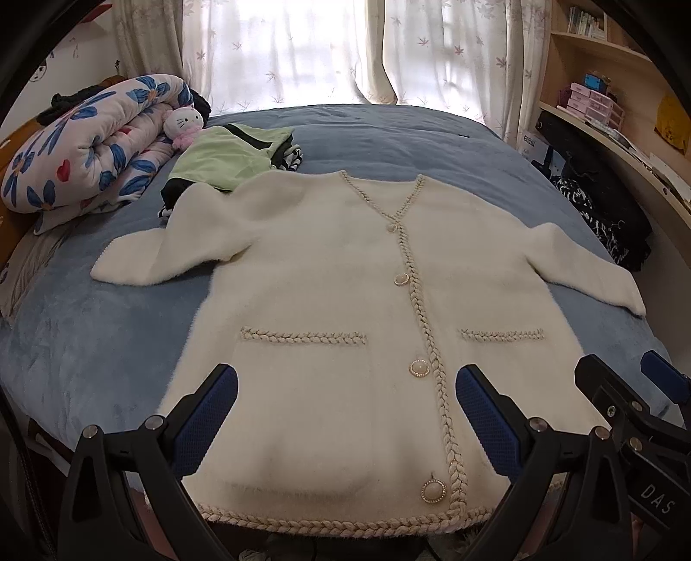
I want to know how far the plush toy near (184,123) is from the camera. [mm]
660 millimetres
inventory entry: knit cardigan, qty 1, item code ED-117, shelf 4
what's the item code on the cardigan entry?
ED-117
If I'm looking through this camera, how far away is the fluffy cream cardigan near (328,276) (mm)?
359 millimetres
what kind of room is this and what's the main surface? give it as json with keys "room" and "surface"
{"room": "bedroom", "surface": "bed with a blue cover"}
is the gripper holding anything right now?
no, it isn't holding anything.
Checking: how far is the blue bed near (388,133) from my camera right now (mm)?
743 millimetres
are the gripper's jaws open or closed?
wide open
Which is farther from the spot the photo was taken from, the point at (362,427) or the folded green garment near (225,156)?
the folded green garment near (225,156)
